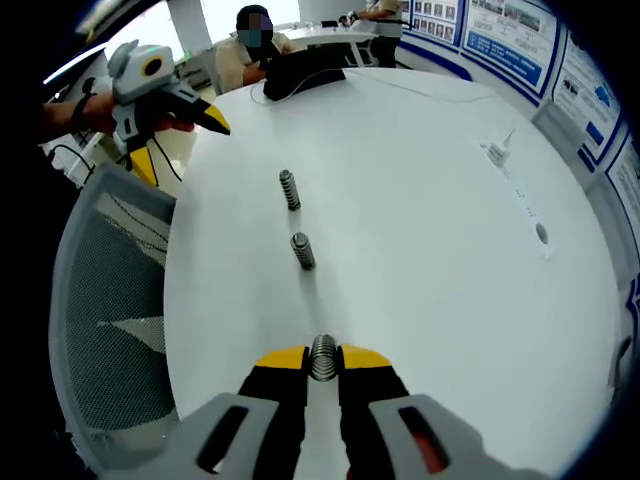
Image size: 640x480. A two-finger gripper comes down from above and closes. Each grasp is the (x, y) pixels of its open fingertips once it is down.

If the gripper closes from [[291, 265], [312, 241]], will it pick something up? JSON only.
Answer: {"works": true}

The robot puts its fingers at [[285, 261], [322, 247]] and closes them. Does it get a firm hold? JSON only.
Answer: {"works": true}

